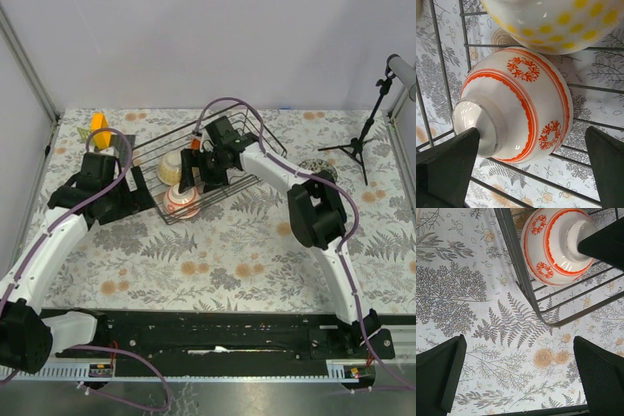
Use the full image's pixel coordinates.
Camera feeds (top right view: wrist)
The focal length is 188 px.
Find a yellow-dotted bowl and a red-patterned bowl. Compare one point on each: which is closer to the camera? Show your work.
Yellow-dotted bowl: pixel (556, 22), depth ≈ 10.4 cm
Red-patterned bowl: pixel (521, 104), depth ≈ 13.1 cm
Depths: 10.4 < 13.1
Closer: yellow-dotted bowl
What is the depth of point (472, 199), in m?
0.363
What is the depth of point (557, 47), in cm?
12.4
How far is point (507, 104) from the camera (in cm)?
13.1
